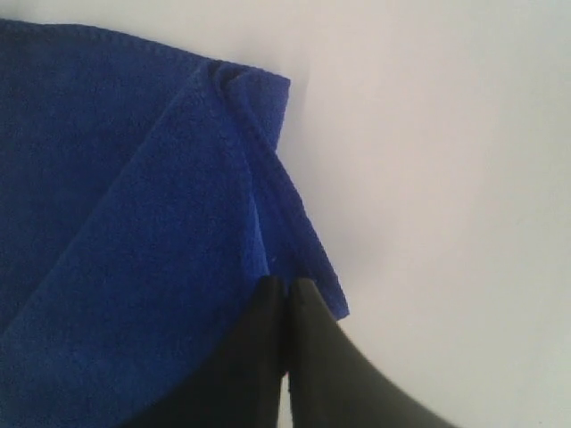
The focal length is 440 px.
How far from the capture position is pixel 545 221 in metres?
0.21

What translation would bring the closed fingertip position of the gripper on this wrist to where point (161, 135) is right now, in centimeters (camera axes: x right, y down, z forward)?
(-5.0, -5.7, 6.2)

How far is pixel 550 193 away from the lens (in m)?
0.21

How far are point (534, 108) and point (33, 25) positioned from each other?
0.23 metres

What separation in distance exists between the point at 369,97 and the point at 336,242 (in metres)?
0.07

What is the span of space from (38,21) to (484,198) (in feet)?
0.73

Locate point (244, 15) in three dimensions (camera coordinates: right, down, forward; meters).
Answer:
(-0.018, -0.083, 0.203)

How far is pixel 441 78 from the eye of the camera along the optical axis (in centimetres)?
20.5

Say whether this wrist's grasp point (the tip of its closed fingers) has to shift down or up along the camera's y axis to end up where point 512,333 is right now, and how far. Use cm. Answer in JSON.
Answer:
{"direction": "down", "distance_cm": 3.6}

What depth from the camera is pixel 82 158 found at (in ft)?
0.63

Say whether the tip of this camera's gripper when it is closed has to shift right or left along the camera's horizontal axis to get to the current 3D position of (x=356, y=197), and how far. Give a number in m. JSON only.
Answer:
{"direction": "right", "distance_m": 0.035}

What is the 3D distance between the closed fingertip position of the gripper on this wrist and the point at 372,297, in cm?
10.8

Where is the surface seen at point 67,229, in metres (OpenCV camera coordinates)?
(-0.094, 0.015, 0.192)

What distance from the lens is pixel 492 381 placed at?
8.70 inches

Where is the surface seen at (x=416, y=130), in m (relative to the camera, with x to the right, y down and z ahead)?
(0.062, -0.030, 0.208)

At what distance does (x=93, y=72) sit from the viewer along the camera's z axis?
198 millimetres

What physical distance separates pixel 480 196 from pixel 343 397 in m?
0.17

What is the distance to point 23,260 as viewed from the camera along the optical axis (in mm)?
193

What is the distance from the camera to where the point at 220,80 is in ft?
0.61

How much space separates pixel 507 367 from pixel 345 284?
90mm

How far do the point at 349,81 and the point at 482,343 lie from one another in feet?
0.47

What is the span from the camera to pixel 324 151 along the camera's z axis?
21.0 centimetres
